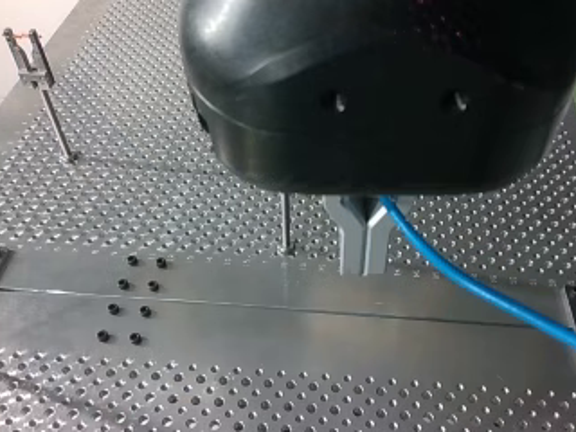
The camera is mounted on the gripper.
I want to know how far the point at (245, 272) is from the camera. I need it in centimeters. 56.9cm.
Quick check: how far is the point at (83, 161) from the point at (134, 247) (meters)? 0.164m.
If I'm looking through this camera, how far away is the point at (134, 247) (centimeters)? 59.5cm.
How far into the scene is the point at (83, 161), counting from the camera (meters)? 0.692m.
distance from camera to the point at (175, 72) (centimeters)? 82.4cm.
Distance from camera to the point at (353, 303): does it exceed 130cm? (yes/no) No.
